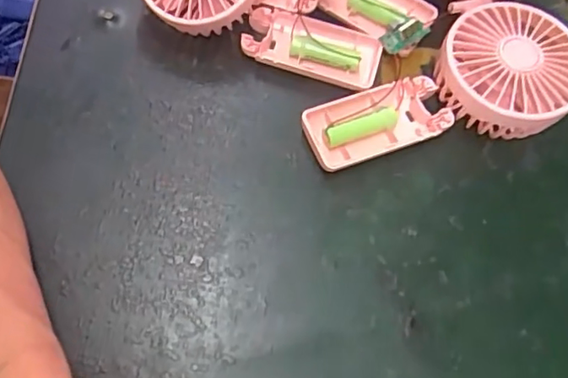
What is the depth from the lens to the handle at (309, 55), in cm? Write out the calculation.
Edges: (241, 34), (376, 76)
Real size parallel to the image plane ~ 9.8 cm
Size in the image = sqrt((376 - 241)**2 + (76 - 34)**2) = 141 px
Focal length ~ 580 px
Distance = focal length * real size / size in the image = 580 * 9.8 / 141 = 40.3 cm
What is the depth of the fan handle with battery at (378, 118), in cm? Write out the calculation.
Edges: (314, 155), (451, 108)
Real size parallel to the image plane ~ 9.6 cm
Size in the image = sqrt((451 - 314)**2 + (155 - 108)**2) = 145 px
Distance = focal length * real size / size in the image = 580 * 9.6 / 145 = 38.4 cm
